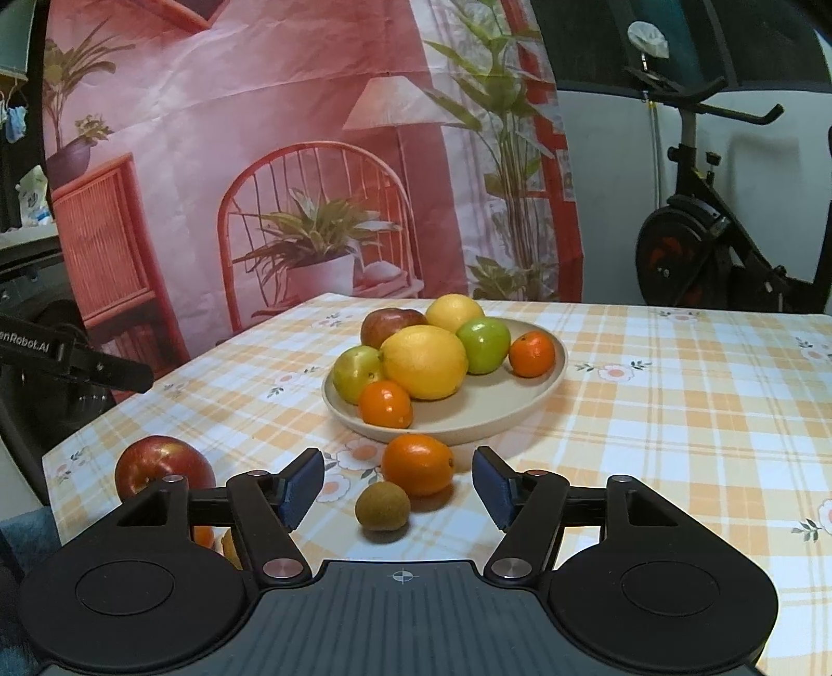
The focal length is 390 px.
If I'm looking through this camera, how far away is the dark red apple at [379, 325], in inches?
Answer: The camera is 12.9 inches from the dark red apple at [379, 325].
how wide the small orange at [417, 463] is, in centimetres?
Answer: 4.0 centimetres
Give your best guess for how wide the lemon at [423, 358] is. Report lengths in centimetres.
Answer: Close to 6.0 centimetres.
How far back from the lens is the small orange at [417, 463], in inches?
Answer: That's 7.9 inches.
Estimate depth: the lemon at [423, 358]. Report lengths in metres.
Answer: Estimated at 0.269 metres.
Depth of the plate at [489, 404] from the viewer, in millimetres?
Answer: The plate at [489, 404] sits about 279 millimetres away.
